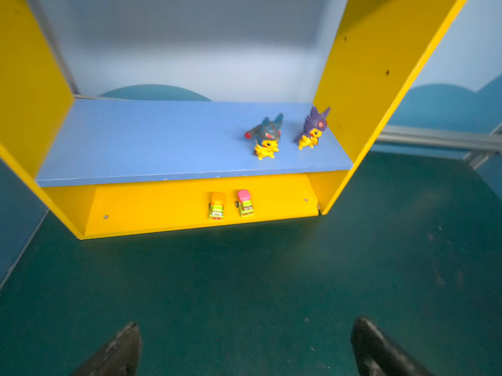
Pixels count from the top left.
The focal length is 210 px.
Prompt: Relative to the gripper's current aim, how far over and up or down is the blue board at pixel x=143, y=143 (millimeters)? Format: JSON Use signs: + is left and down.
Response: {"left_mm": 159, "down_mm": -18}

